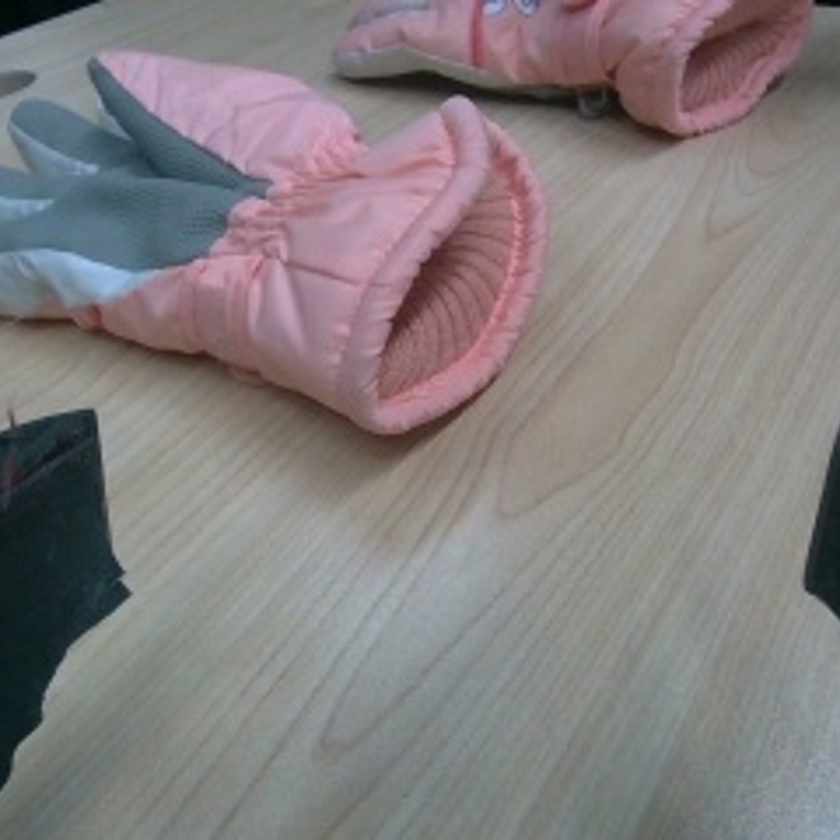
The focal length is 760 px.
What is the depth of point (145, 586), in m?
0.155
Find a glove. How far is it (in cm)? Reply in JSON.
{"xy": [649, 43], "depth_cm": 26.3}
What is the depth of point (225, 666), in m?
0.140
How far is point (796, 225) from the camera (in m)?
0.234
